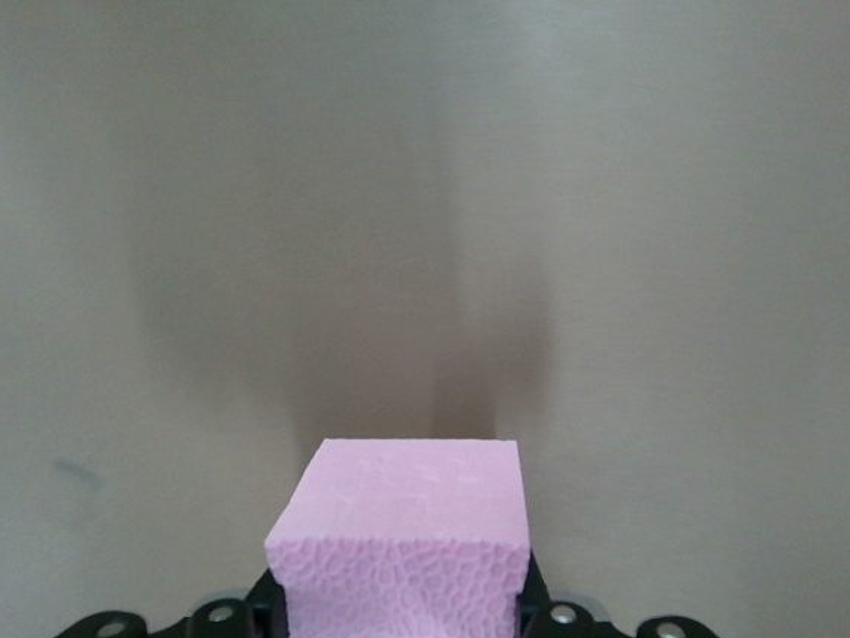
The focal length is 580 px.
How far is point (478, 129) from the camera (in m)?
0.192
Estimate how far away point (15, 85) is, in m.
0.201
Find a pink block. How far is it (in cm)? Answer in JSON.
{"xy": [399, 544], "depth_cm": 11.7}
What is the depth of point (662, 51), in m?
0.186
